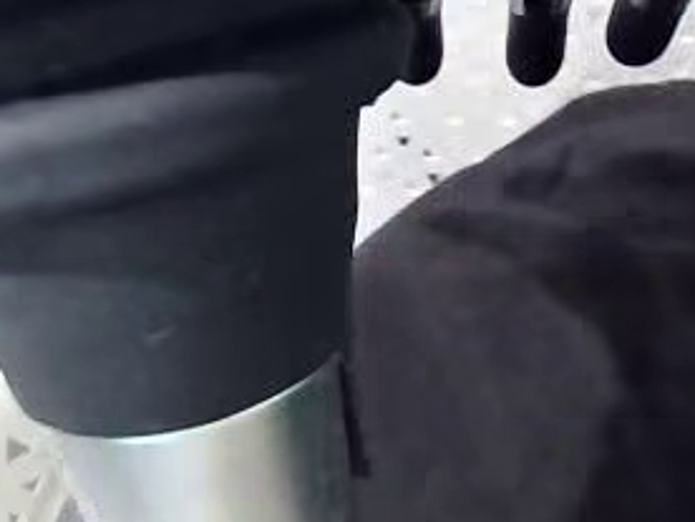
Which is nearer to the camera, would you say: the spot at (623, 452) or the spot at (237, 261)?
spot at (237, 261)
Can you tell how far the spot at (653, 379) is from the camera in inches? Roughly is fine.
6
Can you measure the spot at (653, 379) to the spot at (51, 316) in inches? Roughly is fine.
5
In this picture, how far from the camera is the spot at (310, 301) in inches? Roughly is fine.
3
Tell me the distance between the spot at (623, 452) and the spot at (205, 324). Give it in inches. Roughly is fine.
5
